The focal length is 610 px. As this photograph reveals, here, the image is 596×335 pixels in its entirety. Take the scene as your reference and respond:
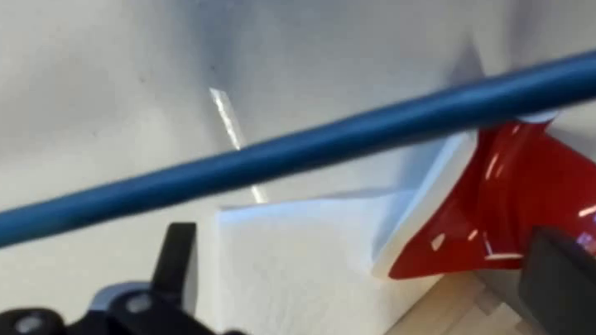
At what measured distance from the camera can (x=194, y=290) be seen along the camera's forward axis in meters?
0.145

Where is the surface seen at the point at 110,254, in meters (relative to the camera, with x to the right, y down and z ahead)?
(-0.062, 0.029, 0.197)

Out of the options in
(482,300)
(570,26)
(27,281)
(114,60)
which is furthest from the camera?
(482,300)

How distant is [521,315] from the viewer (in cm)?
24.0

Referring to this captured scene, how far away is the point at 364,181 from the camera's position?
218mm

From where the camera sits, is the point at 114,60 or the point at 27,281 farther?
the point at 27,281

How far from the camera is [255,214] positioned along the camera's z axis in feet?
0.685

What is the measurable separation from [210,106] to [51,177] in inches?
2.07

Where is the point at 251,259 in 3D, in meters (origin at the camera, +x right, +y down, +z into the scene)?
(-0.017, 0.033, 0.216)

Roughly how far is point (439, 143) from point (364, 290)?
64mm

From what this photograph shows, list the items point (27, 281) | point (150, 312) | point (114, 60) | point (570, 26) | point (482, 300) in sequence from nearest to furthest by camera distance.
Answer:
point (150, 312) → point (114, 60) → point (27, 281) → point (570, 26) → point (482, 300)

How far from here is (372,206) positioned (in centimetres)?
22.4

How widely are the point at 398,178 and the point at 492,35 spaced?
57 mm

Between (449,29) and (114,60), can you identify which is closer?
(114,60)

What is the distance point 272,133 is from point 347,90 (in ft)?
0.092

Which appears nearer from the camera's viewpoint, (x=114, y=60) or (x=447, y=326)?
(x=114, y=60)

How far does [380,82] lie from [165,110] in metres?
0.071

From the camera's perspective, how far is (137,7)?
167mm

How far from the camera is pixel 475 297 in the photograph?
254 mm

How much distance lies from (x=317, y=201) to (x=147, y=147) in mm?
64

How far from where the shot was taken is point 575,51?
227 mm

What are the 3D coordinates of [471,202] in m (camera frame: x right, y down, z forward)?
(0.061, 0.013, 0.222)

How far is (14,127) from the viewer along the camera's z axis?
6.59 inches
